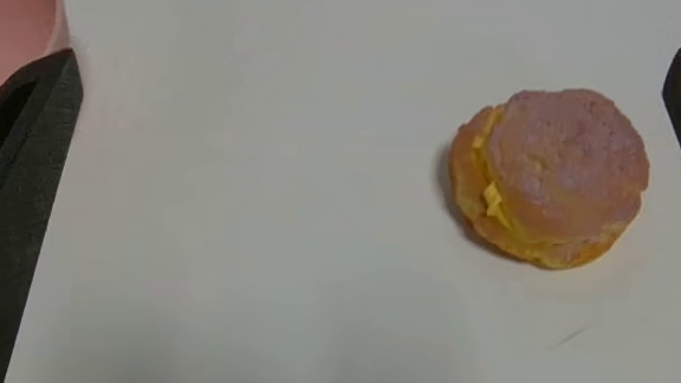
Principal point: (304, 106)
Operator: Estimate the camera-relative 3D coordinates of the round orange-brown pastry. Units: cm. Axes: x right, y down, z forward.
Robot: (9.3, 2.6, 28.9)
